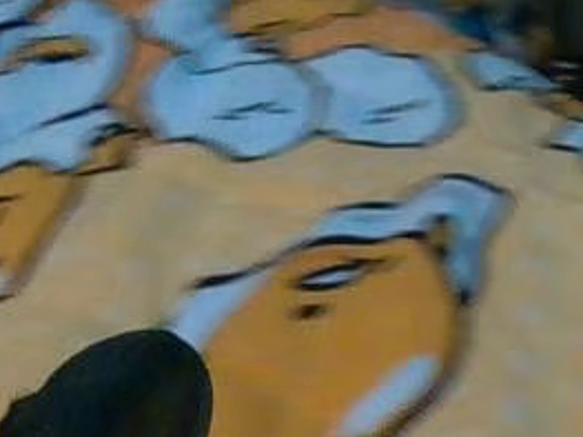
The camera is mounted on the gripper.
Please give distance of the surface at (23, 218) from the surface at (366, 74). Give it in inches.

Straight line: 7.7 inches.

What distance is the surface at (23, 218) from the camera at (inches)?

17.1 inches.

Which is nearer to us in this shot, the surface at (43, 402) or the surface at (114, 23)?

the surface at (43, 402)

